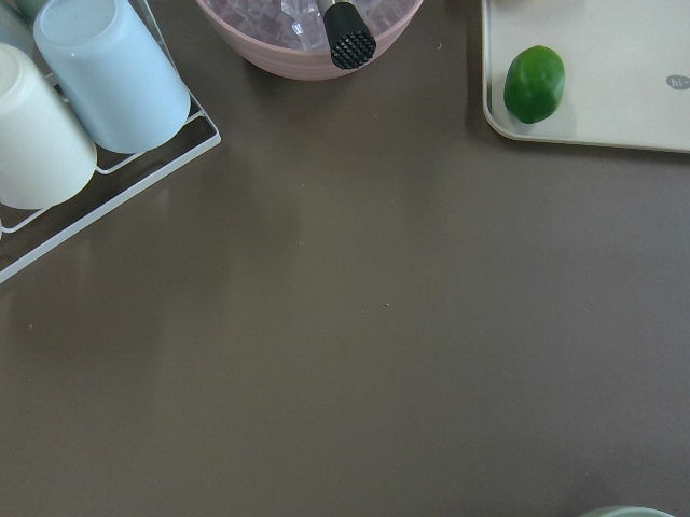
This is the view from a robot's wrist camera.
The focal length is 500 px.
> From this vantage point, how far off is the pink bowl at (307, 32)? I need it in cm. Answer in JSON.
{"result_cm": 40}
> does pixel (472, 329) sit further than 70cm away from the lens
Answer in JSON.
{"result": false}
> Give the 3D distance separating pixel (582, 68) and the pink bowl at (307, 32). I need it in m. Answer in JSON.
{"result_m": 0.27}
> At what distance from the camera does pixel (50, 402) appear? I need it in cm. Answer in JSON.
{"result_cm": 38}
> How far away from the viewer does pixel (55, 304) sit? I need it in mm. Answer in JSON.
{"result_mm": 399}
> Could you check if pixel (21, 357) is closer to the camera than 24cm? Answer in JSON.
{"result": false}
